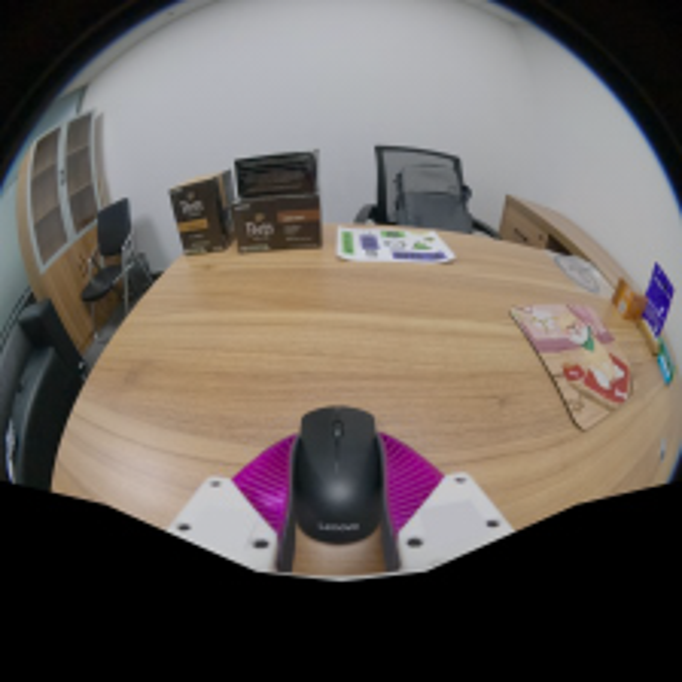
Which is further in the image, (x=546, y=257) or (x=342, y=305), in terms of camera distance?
(x=546, y=257)

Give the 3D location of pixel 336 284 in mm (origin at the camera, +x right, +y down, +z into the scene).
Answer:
(-7, -75, 356)

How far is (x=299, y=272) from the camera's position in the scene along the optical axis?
0.380 metres

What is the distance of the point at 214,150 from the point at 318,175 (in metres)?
1.435

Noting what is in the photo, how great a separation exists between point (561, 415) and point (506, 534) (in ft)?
0.764

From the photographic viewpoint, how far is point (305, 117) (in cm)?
108.7

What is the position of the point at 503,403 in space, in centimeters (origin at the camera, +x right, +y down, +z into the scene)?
(15.8, 6.2, 21.8)

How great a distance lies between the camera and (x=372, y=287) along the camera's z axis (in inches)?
13.79

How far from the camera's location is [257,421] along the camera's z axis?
21.1 centimetres

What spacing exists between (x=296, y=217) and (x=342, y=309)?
19.0 centimetres

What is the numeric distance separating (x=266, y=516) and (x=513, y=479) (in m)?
0.199

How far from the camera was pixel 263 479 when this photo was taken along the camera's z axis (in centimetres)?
10.0

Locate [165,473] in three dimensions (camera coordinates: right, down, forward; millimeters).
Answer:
(-149, 113, 166)

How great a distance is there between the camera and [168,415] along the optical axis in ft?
0.683

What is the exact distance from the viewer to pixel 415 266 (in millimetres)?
396

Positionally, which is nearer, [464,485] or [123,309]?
[464,485]

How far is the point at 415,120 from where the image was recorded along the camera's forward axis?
3.484 ft

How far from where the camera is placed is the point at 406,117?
105.6 cm

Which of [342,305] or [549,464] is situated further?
[342,305]

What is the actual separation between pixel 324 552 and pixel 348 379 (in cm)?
15.4

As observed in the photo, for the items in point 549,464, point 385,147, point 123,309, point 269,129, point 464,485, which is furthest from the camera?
point 123,309

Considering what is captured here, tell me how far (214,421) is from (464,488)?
0.663 ft

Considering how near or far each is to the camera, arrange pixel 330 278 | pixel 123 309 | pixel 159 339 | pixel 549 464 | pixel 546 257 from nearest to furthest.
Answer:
1. pixel 549 464
2. pixel 159 339
3. pixel 330 278
4. pixel 546 257
5. pixel 123 309
